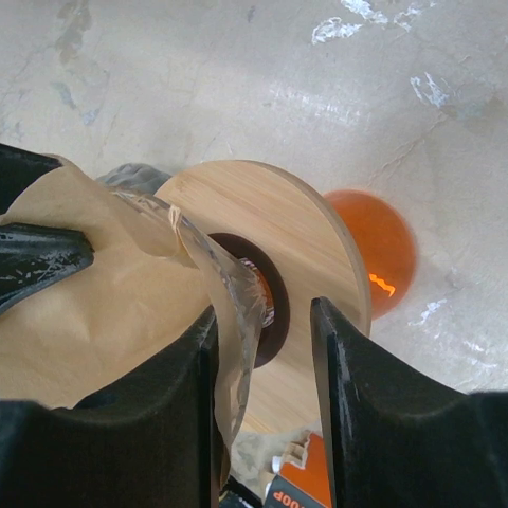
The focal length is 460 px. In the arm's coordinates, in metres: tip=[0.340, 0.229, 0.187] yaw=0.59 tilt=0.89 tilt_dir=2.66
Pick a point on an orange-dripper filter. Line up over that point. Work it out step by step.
Orange-dripper filter: at (375, 222)
Where the gripper would land: (405, 286)
Offset right in the picture ~ -0.019 m
Offset up in the picture ~ 0.042 m
Picture right, in the arm's axes = (cos(yaw), sin(yaw)) = (cos(0.59), sin(0.59)) = (0.831, 0.556)
Picture up, in the arm's axes = (-sin(yaw), cos(yaw)) = (-0.556, 0.831)
Move = offset right * picture right + offset up * picture up = -0.019 * (0.831, 0.556) + 0.042 * (-0.556, 0.831) = (-0.039, 0.024) m
Goal = tip + move = (0.340, 0.229) + (-0.039, 0.024) = (0.301, 0.253) m
Distance to move = sqrt((-0.039)**2 + 0.024**2) = 0.046 m
Lined up already (within 0.02 m)? 0.046 >= 0.02, so no
